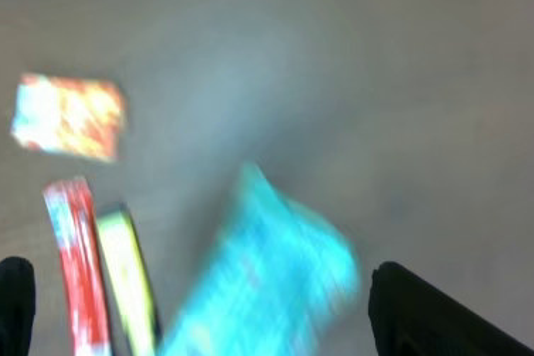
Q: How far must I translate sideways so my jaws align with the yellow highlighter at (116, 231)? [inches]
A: 2.8 inches left
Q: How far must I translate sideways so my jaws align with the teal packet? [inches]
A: 1.6 inches right
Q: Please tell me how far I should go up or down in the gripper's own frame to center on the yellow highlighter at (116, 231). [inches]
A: 6.3 inches down
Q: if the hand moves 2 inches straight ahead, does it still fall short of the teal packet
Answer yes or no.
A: yes
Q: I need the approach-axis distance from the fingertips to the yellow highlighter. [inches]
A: 8.4 inches
